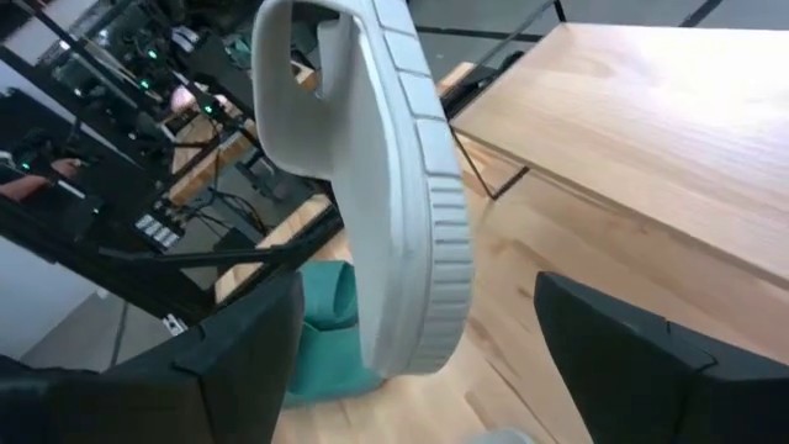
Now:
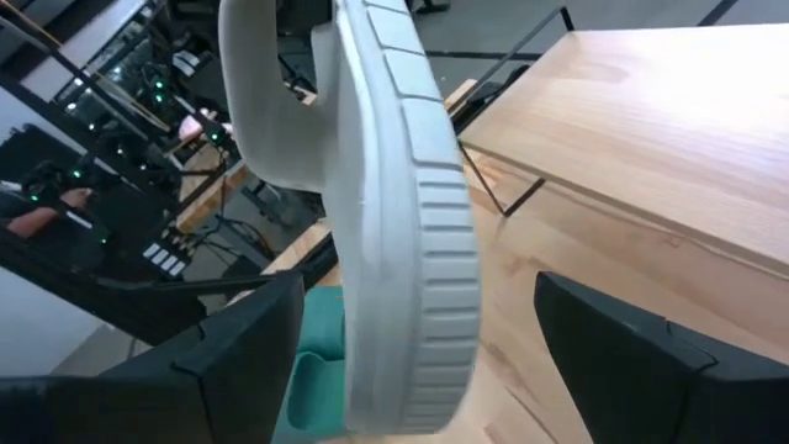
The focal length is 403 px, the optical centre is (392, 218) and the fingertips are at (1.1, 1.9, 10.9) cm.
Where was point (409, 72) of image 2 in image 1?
[420, 93]
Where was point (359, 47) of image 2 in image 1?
[379, 68]
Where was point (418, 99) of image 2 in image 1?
[429, 119]
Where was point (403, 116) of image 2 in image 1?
[417, 133]
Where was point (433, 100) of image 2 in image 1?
[440, 120]
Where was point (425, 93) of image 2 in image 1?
[434, 113]
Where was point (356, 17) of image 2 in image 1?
[375, 41]
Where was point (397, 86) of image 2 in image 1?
[411, 106]
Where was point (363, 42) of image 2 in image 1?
[381, 64]
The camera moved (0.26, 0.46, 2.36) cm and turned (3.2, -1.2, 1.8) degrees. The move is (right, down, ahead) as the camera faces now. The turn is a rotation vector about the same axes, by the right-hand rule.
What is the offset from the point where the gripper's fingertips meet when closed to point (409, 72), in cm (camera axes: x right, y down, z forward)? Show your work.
In image 1: (420, 93)
Lens distortion: small
Corrected for the turn = (420, 93) rotated by (-3.2, 1.2, -1.8) degrees = (424, 116)
Parallax in y = 116 - 72 = 44 px
Pixels from centre = 116 - 218 = -102 px
Depth = (focal length × move down - pixels from centre × move ahead) / parallax = (403 × 0.46 - (-102) × 2.36) / 44 = (185.38 - (-240.72)) / 44 = 426.1 / 44 = 9.7 cm
Right of the camera = (x - centre x) × depth / focal length = (409 - 392) × 9.7 / 403 = 0.4 cm
Down from the camera = (y - centre y) × depth / focal length = (72 - 218) × 9.7 / 403 = -3.5 cm
Offset = (right, down, depth) - fingertips = (0.4, -3.5, 9.7) - (1.1, 1.9, 10.9) = (-0.7, -5.4, -1.2) cm
If I closed now, would that point be between the fingertips? no
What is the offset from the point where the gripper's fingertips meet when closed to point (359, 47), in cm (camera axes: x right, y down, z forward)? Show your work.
In image 1: (379, 68)
Lens distortion: small
Corrected for the turn = (379, 68) rotated by (-3.2, 1.2, -1.8) degrees = (383, 94)
Parallax in y = 94 - 47 = 47 px
Pixels from centre = 94 - 218 = -124 px
Depth = (focal length × move down - pixels from centre × move ahead) / parallax = (403 × 0.46 - (-124) × 2.36) / 47 = (185.38 - (-292.64)) / 47 = 478.02 / 47 = 10.2 cm
Right of the camera = (x - centre x) × depth / focal length = (359 - 392) × 10.2 / 403 = -0.8 cm
Down from the camera = (y - centre y) × depth / focal length = (47 - 218) × 10.2 / 403 = -4.3 cm
Offset = (right, down, depth) - fingertips = (-0.8, -4.3, 10.2) - (1.1, 1.9, 10.9) = (-1.9, -6.2, -0.7) cm
If I closed now, would that point be between the fingertips? no
